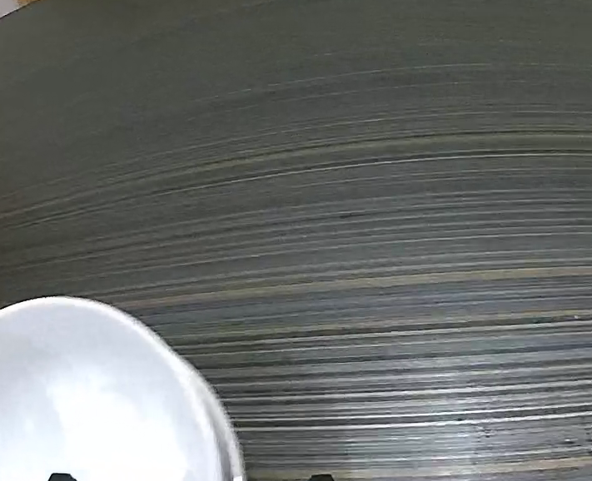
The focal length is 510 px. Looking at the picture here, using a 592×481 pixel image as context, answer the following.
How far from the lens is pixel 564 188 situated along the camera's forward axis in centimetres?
21.2

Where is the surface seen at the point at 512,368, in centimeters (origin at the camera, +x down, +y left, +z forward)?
(4.3, -8.2, 17.7)

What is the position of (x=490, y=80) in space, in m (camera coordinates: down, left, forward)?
(-0.088, -0.105, 0.253)

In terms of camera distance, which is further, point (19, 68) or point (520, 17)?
point (19, 68)

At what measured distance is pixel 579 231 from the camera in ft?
0.66

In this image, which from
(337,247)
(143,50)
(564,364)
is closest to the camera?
(564,364)

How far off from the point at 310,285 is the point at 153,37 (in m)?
0.23

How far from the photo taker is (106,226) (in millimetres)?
250

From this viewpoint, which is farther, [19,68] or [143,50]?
[19,68]

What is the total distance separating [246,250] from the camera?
0.737ft

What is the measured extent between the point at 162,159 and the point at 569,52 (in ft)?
0.79

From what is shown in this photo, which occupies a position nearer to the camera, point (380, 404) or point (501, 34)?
point (380, 404)

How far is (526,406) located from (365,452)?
2.47 inches

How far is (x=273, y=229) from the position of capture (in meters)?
0.23

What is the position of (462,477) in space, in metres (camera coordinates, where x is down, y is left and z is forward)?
(0.078, -0.061, 0.160)

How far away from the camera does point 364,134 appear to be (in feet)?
0.81

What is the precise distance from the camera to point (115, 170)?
271mm

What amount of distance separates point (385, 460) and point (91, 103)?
27.3cm

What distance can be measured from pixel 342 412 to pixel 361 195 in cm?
9.5

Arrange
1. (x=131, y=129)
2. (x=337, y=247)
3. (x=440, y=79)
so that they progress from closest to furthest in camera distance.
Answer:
(x=337, y=247), (x=440, y=79), (x=131, y=129)

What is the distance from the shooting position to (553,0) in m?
0.28

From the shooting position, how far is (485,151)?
0.23 metres

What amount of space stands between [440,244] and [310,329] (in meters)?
0.07
